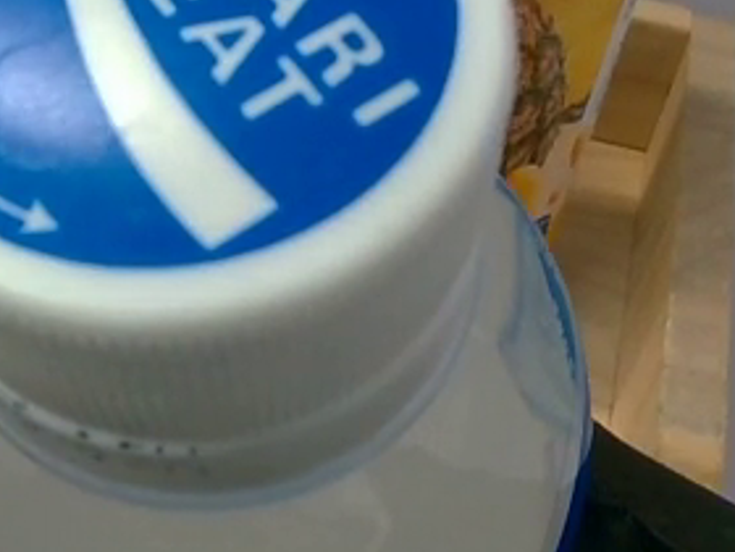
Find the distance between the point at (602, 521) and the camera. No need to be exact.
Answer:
9 centimeters
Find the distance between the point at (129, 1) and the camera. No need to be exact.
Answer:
6 centimeters
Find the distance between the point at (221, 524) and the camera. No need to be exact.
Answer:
8 centimeters
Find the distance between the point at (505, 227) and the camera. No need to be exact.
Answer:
10 centimeters
